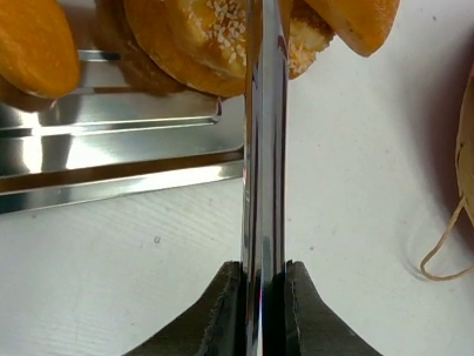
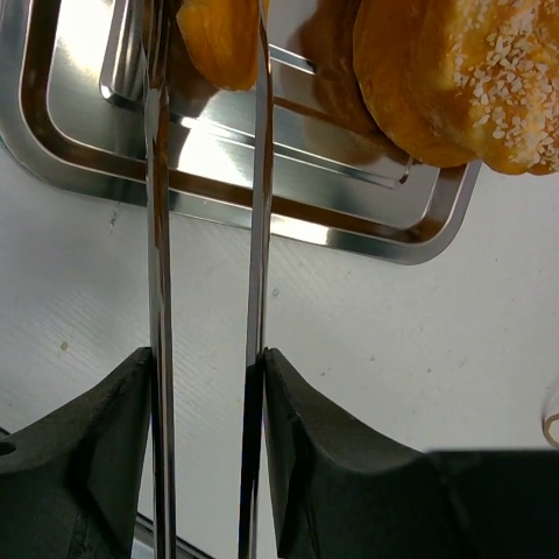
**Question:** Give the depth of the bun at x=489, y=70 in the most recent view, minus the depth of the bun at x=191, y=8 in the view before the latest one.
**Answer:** -63 mm.

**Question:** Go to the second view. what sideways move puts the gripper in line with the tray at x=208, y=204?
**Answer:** Left 6 mm.

